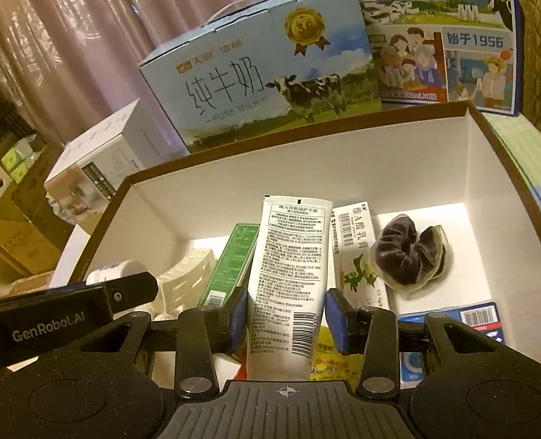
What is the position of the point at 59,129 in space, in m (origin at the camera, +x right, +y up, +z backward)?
(-1.189, 0.503, -1.399)

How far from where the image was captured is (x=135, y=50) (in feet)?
3.727

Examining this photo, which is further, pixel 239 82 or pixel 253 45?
pixel 239 82

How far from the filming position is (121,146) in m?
0.396

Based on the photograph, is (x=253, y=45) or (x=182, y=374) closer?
(x=182, y=374)

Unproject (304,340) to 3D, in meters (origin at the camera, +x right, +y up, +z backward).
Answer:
(0.015, -0.055, -0.133)

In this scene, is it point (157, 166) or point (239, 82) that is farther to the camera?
point (239, 82)

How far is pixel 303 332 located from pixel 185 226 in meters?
0.260

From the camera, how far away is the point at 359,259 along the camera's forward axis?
248 mm

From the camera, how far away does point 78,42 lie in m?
1.079

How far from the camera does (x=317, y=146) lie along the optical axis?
25.3 centimetres

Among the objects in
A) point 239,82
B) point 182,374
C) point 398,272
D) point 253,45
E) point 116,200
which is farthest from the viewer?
point 239,82

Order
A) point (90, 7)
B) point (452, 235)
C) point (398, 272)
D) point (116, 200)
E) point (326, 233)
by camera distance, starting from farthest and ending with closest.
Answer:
1. point (90, 7)
2. point (116, 200)
3. point (452, 235)
4. point (398, 272)
5. point (326, 233)

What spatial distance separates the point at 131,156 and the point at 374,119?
335mm

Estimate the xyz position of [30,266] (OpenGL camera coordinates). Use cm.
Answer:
(-101.0, -19.3, -100.7)

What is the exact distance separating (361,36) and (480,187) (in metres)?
0.229

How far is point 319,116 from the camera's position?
39.6 cm

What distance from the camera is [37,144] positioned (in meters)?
1.051

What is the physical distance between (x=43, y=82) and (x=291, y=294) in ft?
5.834

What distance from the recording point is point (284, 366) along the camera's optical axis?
0.129 meters

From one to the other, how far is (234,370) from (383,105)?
0.409 meters

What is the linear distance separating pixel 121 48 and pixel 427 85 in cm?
132.1

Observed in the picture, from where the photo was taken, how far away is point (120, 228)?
0.978ft
